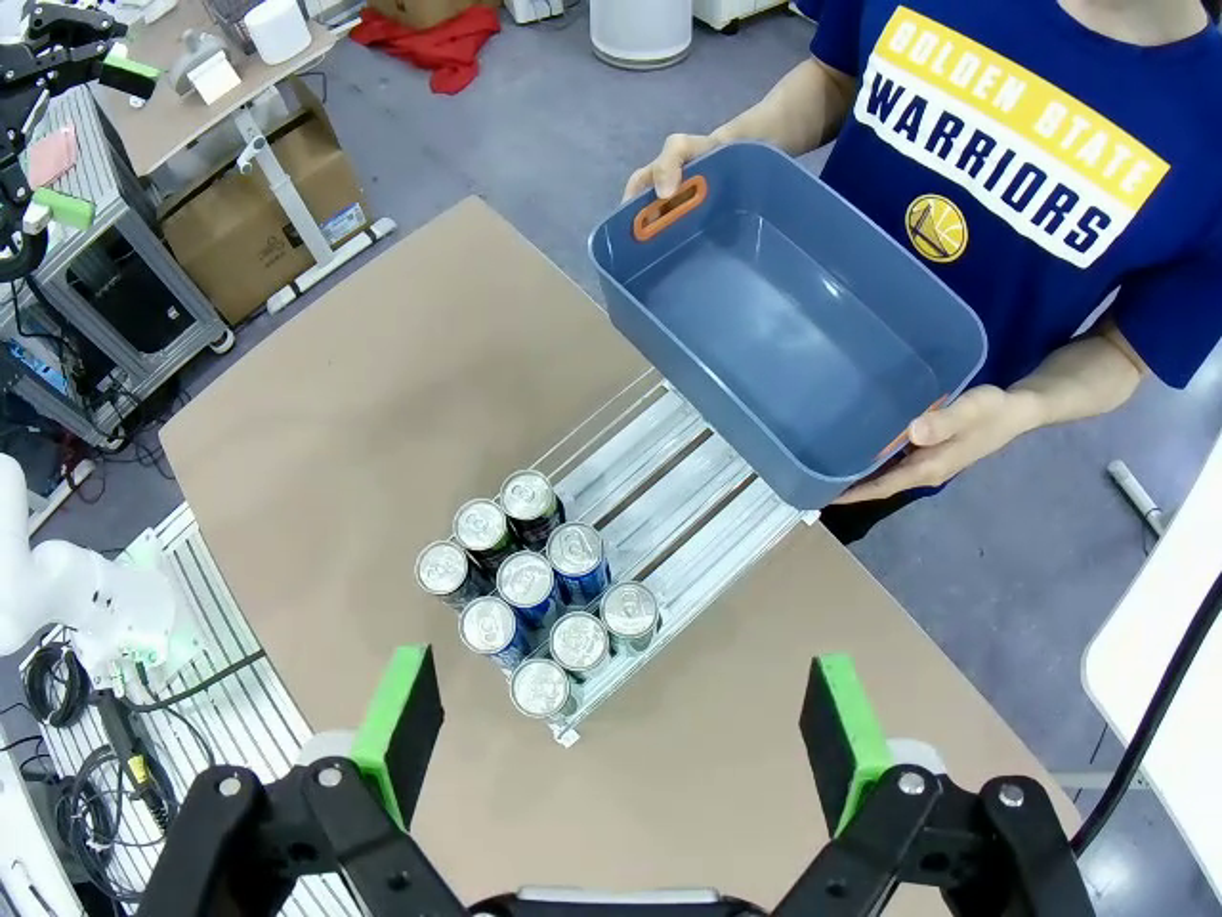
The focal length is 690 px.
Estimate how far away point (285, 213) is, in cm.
178.1
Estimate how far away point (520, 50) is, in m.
2.369
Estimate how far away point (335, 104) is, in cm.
234.7
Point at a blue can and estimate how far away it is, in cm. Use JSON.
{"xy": [489, 631], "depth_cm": 59.1}
